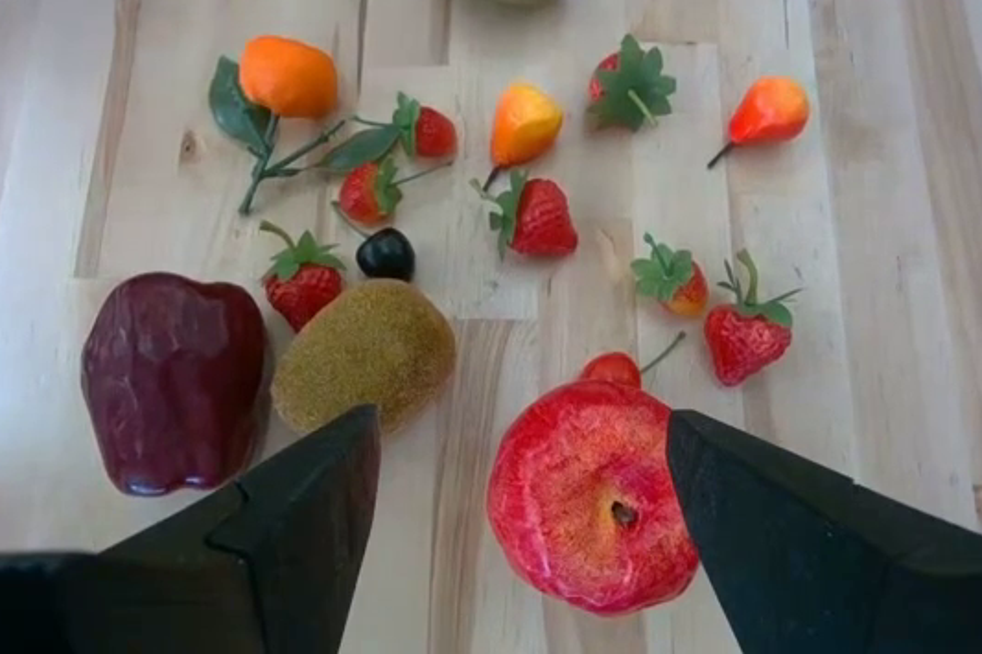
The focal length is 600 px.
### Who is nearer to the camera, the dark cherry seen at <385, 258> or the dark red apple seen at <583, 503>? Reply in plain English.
Of the two, the dark cherry seen at <385, 258> and the dark red apple seen at <583, 503>, the one nearest the camera is the dark red apple.

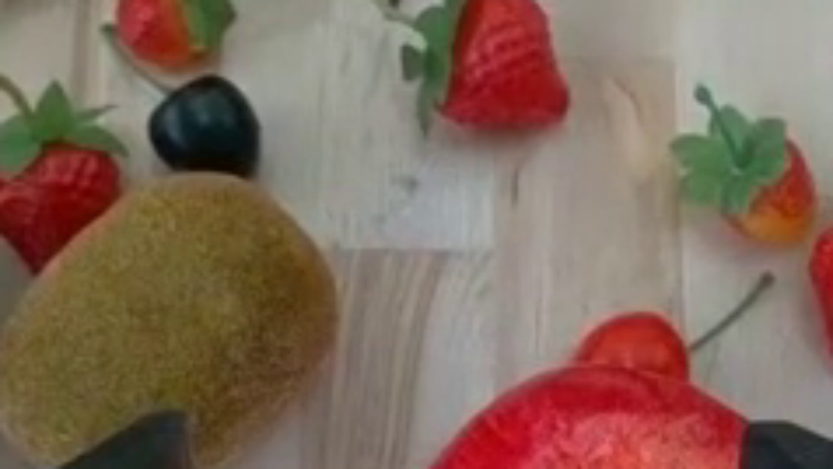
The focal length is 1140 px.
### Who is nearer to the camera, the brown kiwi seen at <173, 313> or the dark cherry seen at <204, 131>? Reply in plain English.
Of the two, the brown kiwi seen at <173, 313> and the dark cherry seen at <204, 131>, the one nearest the camera is the brown kiwi.

